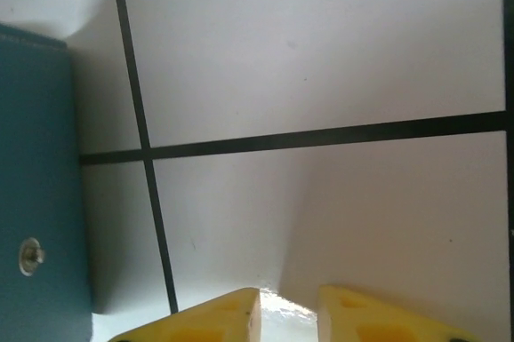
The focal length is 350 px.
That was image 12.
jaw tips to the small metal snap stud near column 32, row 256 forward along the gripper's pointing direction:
0.012 metres
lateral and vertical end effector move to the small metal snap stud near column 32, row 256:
left: 0.075 metres; up: 0.005 metres
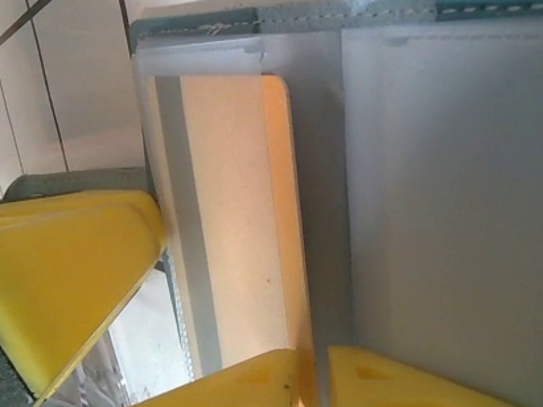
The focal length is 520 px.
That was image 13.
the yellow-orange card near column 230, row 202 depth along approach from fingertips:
0.025 metres
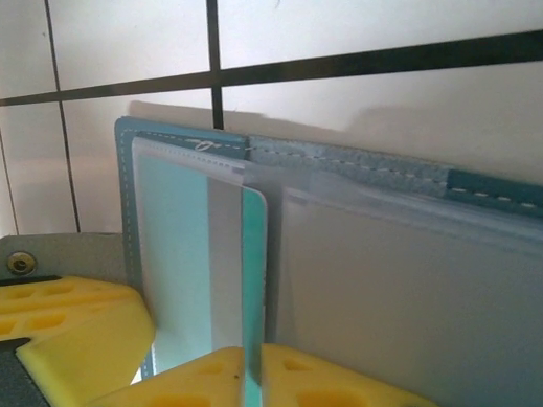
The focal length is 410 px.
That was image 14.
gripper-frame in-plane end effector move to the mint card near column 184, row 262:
left: 0.019 metres; up: 0.010 metres
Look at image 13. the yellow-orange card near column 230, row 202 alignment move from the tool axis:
left: 0.017 metres; up: 0.021 metres
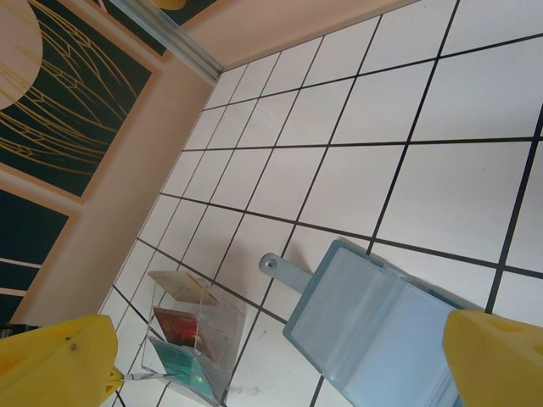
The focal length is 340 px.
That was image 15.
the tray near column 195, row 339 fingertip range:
0.258 metres
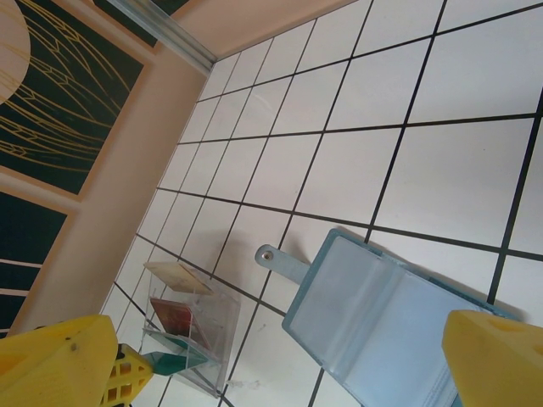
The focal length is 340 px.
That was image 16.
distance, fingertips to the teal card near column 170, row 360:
0.282 metres
